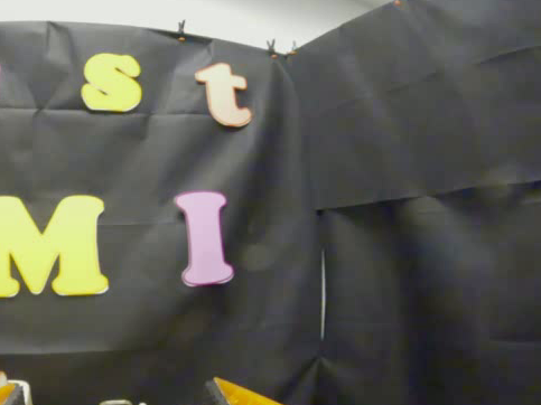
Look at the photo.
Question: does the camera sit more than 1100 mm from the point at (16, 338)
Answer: Nope

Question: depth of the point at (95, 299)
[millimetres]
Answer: ~813 mm

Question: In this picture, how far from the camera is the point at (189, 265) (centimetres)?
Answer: ~97.7 cm

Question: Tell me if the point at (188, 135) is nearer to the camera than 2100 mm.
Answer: Yep

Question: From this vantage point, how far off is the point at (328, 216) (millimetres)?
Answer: ~1267 mm

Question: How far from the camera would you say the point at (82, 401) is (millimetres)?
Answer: ~713 mm

